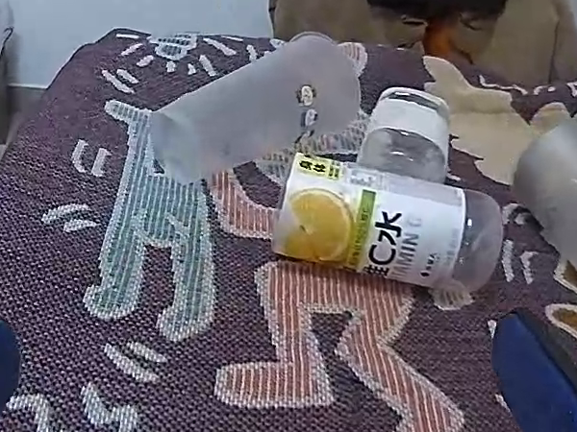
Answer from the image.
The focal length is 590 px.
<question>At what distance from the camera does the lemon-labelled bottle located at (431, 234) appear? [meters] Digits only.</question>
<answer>0.316</answer>
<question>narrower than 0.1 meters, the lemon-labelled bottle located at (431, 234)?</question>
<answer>Yes</answer>
